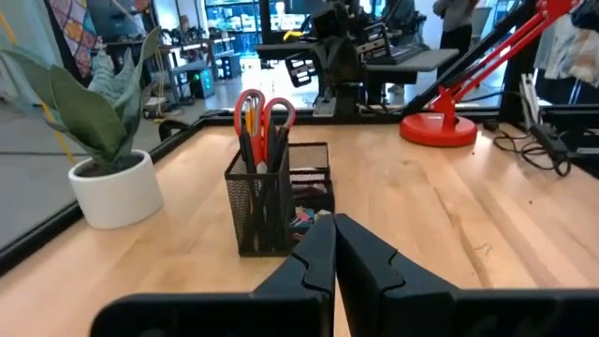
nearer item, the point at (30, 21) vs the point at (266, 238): point at (266, 238)
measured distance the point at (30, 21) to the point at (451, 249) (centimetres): 513
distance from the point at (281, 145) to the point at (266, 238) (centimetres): 10
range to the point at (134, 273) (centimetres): 31
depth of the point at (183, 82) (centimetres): 400
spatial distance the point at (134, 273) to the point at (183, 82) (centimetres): 414
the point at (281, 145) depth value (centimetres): 32
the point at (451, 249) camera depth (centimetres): 32
